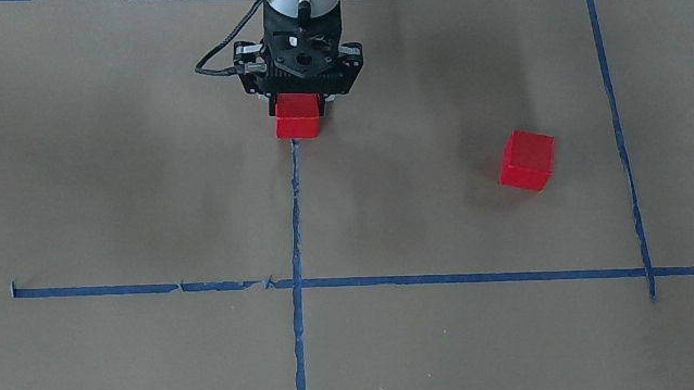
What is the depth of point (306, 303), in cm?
82.5
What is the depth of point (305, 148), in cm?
90.7
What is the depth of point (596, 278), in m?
0.851
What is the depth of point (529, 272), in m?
0.853
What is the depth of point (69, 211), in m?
0.857
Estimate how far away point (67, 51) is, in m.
0.944
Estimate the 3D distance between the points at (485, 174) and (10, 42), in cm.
61.7
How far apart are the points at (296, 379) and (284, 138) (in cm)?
28.5
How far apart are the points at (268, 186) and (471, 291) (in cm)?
26.5
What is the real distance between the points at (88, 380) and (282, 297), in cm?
21.8
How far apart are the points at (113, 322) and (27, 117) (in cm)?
28.4
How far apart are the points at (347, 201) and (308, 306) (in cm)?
13.5
